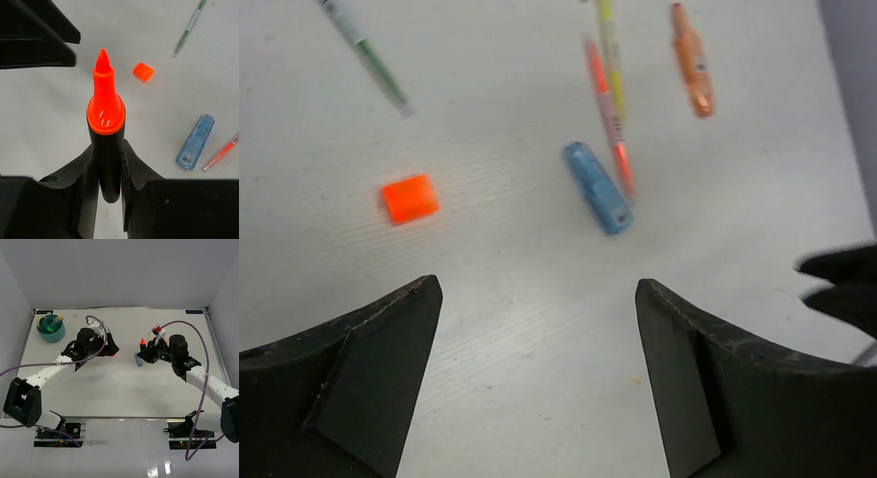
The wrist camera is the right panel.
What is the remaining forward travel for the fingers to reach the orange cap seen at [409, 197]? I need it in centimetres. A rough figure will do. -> approximately 11 centimetres
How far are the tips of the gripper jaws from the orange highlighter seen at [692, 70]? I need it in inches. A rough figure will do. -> approximately 14 inches
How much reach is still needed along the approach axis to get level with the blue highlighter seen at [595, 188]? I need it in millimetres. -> approximately 161 millimetres
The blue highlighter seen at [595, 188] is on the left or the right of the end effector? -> right
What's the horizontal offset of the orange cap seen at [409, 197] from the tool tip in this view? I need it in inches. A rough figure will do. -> left: 4 inches
